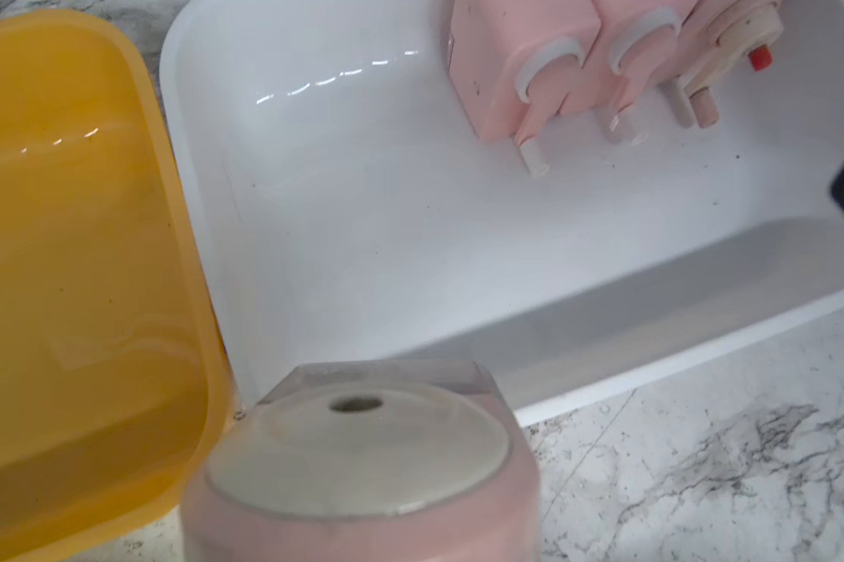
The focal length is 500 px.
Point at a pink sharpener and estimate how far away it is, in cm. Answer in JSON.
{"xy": [522, 16], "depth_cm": 24.3}
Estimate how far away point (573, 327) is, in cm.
29.1
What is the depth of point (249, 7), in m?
0.27
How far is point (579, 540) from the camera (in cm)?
27.3
